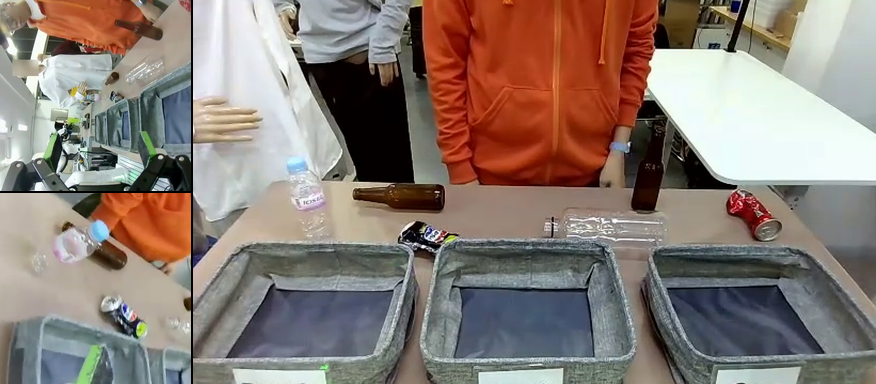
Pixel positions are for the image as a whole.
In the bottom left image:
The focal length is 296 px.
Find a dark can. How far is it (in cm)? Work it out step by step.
Location: (125, 316)
Opposite edges: (103, 298), (144, 336)
Size in pixels = √((144 - 103)² + (336 - 298)²) = 56 px
Real size ≈ 13.5 cm
Distance from the camera = focal length · real size / size in pixels = 296 · 13.5 / 56 = 71.4 cm
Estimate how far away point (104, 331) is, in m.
0.499
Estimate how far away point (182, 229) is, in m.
0.868
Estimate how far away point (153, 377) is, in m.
0.614
